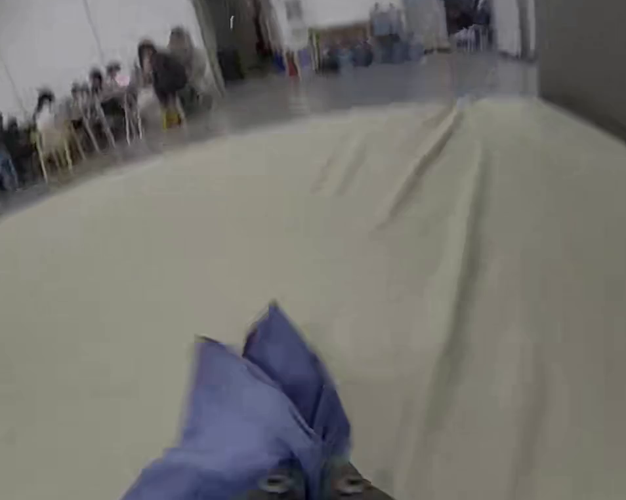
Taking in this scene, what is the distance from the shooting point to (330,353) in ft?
1.006

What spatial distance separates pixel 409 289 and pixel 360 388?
120 millimetres

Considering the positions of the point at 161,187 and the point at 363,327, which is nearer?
the point at 363,327

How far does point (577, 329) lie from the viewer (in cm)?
26.5

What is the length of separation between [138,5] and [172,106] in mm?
3138

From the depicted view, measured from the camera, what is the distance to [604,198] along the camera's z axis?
420 mm

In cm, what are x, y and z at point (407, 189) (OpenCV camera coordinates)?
(13.5, -8.8, 52.1)

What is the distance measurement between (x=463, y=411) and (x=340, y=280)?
188 millimetres

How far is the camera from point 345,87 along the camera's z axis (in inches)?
165.55

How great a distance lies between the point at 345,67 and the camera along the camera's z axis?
5.440 meters

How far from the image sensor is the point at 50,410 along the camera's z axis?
0.309m

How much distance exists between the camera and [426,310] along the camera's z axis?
0.324 metres

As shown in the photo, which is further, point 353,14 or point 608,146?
point 353,14

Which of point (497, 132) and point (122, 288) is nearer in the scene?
point (122, 288)

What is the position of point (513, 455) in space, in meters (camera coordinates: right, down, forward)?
(0.134, 0.131, 0.197)

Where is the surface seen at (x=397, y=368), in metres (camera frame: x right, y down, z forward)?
(0.067, 0.093, 0.279)

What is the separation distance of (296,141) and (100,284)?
20.46 inches

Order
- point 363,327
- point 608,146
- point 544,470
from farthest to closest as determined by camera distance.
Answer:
point 608,146 → point 363,327 → point 544,470

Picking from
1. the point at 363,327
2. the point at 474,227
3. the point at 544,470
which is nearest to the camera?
the point at 544,470

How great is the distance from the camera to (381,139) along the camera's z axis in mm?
727

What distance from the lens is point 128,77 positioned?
14.195 feet

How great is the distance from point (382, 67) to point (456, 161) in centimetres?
545.5

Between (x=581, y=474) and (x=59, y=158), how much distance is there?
5.980 metres
